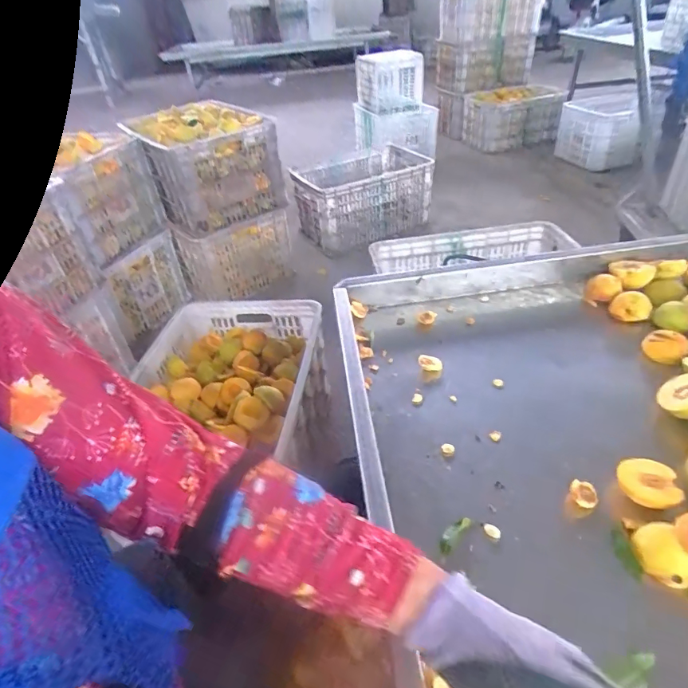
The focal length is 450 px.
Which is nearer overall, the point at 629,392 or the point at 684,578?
the point at 684,578

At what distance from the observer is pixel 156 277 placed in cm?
148.8

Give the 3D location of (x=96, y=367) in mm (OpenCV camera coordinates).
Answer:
(-161, 15, 293)

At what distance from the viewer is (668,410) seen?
0.543 metres

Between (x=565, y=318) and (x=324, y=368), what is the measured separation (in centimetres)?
52.8

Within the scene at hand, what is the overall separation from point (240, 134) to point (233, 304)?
0.633 meters

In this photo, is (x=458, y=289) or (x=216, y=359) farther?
(x=216, y=359)

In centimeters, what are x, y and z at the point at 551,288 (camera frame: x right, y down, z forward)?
(36.8, -9.8, 78.6)

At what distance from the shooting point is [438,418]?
0.580m

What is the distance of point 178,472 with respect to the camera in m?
0.316

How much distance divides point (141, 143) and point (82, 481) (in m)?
1.427

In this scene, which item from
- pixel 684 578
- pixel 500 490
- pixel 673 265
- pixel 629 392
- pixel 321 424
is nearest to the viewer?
pixel 684 578

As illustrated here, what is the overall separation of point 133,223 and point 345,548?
4.384ft

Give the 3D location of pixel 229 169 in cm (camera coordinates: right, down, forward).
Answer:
(-37.0, -56.8, 145.1)

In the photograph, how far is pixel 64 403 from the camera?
0.261 meters

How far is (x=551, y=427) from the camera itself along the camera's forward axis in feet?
1.799

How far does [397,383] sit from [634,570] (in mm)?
334

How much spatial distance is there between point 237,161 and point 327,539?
137.1 centimetres

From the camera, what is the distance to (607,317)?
28.27 inches

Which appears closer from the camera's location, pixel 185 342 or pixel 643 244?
pixel 643 244

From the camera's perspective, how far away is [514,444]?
0.539m

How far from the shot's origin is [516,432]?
21.65 inches

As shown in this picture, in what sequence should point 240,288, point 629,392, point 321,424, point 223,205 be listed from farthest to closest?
point 240,288 > point 223,205 > point 321,424 > point 629,392
